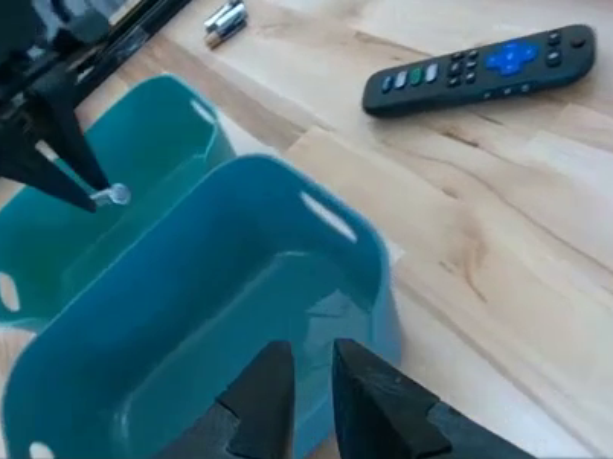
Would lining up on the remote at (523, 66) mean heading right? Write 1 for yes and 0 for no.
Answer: 1
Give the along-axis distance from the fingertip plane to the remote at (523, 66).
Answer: 22.7 centimetres from the fingertips.
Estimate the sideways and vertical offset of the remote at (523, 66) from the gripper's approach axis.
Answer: It's 14.6 centimetres right and 7.2 centimetres up.
